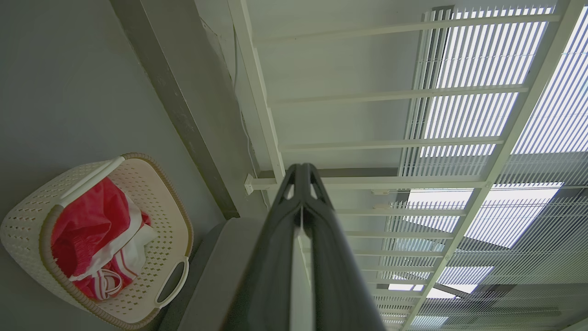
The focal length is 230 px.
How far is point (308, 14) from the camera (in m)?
0.752
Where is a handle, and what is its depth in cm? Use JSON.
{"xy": [160, 305], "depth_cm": 40.2}
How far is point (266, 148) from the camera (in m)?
1.125
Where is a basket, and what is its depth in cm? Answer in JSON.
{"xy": [129, 309], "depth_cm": 38.4}
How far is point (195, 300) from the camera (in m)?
0.546
